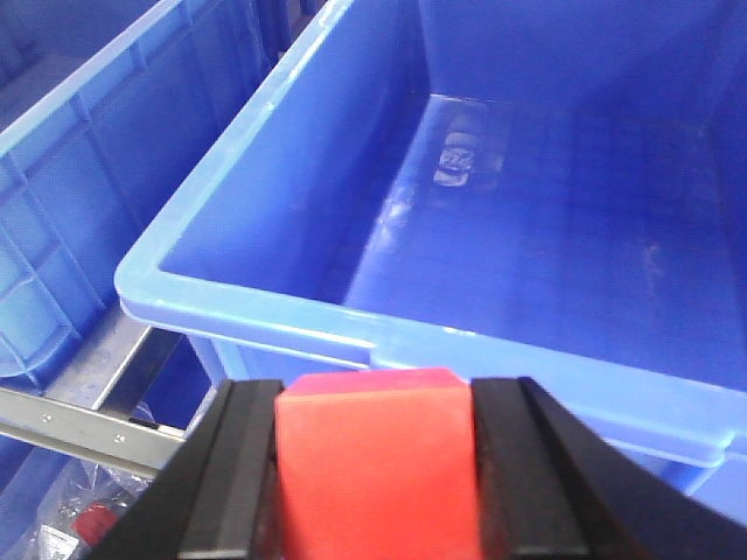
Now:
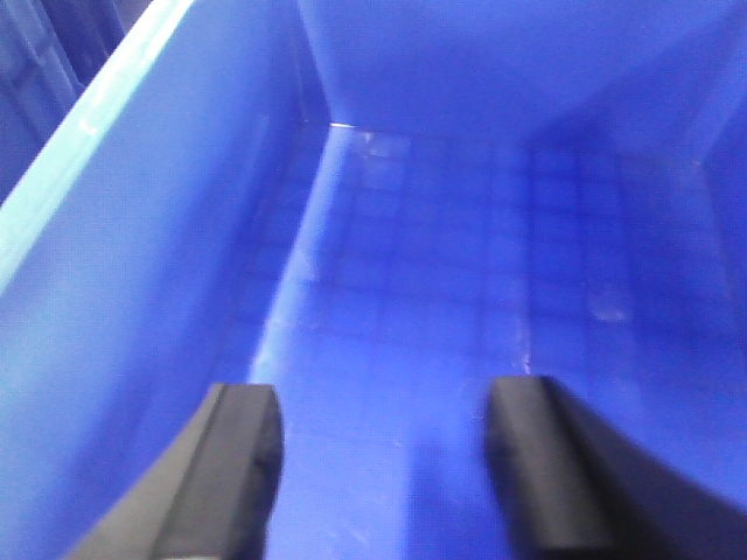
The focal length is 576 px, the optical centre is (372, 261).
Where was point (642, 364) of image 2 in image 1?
[648, 239]
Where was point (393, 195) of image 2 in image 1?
[474, 137]
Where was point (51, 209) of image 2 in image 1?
[309, 57]
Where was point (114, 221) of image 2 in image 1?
[326, 83]
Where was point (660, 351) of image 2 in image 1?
[661, 233]
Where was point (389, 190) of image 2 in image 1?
[471, 134]
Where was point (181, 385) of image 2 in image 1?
[334, 217]
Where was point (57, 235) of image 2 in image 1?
[309, 71]
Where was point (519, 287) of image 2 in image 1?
[563, 193]
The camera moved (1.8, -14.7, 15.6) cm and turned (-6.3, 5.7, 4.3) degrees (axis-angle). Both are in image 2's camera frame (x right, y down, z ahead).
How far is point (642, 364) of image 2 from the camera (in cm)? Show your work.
Match in image 1: (648, 239)
Lens distortion: small
Corrected for the turn = (648, 239) rotated by (6.3, -5.7, -4.3) degrees = (579, 159)
Disparity in y = 159 - 364 = -205 px
Pixels from centre = 159 - 261 = -102 px
Depth = (focal length * move down - pixels from centre * move ahead) / disparity = (576 * (-14.7) - (-102) * 15.6) / (-205) = (-8467.2 - (-1591.2)) / (-205) = -6876 / (-205) = 33.5 cm
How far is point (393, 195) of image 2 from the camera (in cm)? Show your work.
Match in image 1: (474, 137)
Lens distortion: small
Corrected for the turn = (474, 137) rotated by (6.3, -5.7, -4.3) degrees = (406, 65)
Disparity in y = 65 - 195 = -130 px
Pixels from centre = 65 - 261 = -196 px
Depth = (focal length * move down - pixels from centre * move ahead) / disparity = (576 * (-14.7) - (-196) * 15.6) / (-130) = (-8467.2 - (-3057.6)) / (-130) = -5409.6 / (-130) = 41.6 cm
